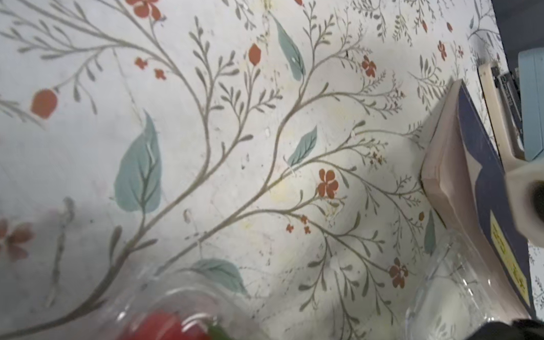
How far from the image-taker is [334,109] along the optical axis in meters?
0.193

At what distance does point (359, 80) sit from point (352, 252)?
101 mm

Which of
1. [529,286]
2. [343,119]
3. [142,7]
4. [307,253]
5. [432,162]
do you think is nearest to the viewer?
[142,7]

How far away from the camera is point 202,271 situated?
0.427 feet

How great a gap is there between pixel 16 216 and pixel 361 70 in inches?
7.17

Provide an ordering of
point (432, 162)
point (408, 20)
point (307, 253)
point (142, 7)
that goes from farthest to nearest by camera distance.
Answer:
1. point (408, 20)
2. point (432, 162)
3. point (307, 253)
4. point (142, 7)

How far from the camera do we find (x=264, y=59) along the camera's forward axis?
169 millimetres

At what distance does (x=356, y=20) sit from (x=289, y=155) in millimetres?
113

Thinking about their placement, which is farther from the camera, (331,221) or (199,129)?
(331,221)

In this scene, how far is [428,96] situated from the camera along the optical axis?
0.269 metres

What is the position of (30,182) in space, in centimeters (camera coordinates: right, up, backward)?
(-6.5, -0.4, -10.7)

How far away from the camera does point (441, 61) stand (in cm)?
29.7

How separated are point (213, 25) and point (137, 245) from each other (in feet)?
0.294

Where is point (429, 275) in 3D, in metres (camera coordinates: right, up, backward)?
(0.110, -0.069, -0.222)

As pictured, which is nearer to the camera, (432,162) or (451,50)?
(432,162)

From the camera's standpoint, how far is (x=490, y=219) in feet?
0.844

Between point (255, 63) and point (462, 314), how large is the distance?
225 millimetres

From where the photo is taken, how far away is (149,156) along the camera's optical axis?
0.421 ft

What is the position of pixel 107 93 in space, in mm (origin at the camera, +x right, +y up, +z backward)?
(-52, 23, -125)

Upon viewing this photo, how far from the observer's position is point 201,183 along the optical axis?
5.40 inches

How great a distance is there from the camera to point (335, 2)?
21.4 cm

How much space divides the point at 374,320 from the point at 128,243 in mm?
131

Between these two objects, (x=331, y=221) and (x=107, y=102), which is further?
(x=331, y=221)
